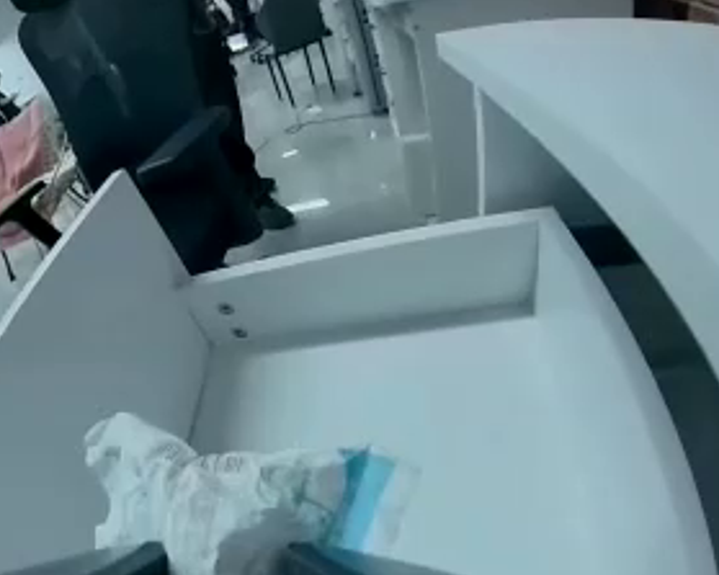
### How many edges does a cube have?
A cube has twelve edges.

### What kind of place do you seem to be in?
It looks like an indoor office area with white furniture and a shiny floor.

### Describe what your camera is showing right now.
A crumpled white plastic item with a blue strip is by the gripper at a white desk or counter, with dark chairs and a person's legs in the background.

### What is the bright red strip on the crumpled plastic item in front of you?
The strip on the crumpled plastic item is blue, not red.

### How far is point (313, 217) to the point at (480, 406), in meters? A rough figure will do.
~1.41 meters

